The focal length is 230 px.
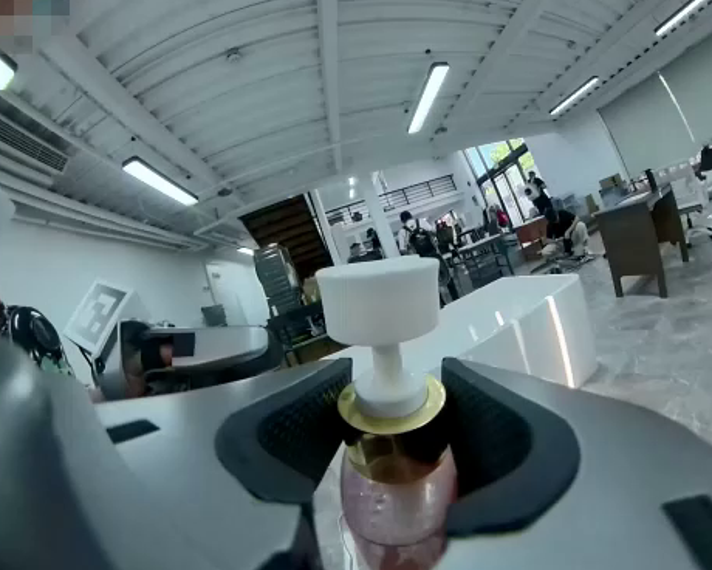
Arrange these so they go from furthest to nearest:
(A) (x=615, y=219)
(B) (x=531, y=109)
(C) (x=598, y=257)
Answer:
(B) (x=531, y=109), (C) (x=598, y=257), (A) (x=615, y=219)

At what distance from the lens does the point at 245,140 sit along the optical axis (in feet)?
7.733

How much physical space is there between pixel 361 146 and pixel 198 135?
227.1 centimetres

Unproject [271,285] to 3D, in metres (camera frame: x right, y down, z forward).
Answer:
(-1.408, 0.030, 3.929)

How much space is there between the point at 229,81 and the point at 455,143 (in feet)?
12.550

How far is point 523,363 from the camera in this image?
2.728 ft

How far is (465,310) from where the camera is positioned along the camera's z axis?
149.7 centimetres

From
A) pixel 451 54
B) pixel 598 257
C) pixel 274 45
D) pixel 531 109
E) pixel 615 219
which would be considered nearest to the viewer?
pixel 615 219

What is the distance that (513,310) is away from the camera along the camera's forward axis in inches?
58.00

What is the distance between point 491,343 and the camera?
2.708ft

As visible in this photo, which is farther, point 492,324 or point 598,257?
point 598,257

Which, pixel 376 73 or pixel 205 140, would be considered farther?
pixel 205 140

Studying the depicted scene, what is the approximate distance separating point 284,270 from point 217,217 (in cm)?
150.3

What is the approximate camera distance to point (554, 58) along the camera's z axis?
1.563m

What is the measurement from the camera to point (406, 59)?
1.684 m

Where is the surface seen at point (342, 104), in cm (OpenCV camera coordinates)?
(-22.2, -202.2, 222.3)

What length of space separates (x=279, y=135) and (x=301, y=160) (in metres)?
0.790

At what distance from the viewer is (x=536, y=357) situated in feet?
2.737

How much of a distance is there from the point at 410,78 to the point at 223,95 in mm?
1954

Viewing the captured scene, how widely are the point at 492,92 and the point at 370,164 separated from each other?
90.66 inches

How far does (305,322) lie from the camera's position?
3621 millimetres

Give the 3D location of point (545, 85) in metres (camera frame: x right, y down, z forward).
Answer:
(2.990, -3.209, 2.202)

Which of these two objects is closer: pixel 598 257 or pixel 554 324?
pixel 554 324
